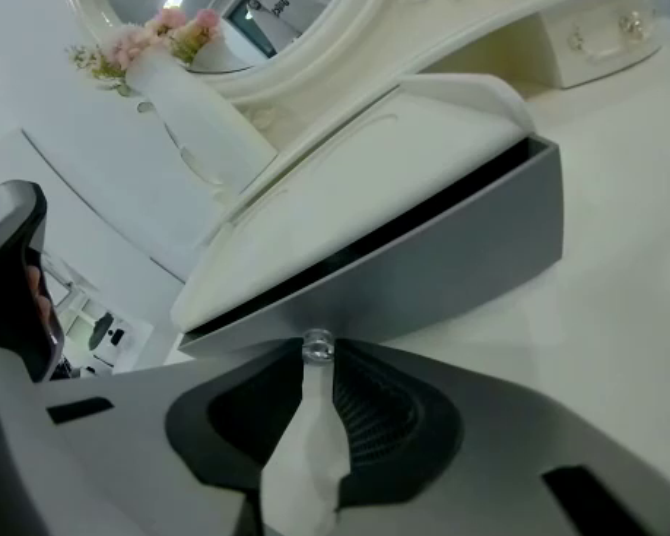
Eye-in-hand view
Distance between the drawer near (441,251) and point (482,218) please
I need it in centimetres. 2.2 centimeters
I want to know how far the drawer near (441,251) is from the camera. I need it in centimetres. 8.9 centimeters
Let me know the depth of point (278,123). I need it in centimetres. 27.9 centimeters
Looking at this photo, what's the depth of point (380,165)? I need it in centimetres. 9.4 centimeters
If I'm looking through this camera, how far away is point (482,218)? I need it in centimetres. 7.6 centimeters
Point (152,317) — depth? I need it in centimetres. 81.6 centimeters
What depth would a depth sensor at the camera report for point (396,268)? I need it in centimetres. 9.6 centimeters
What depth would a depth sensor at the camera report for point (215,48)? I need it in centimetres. 23.3 centimeters
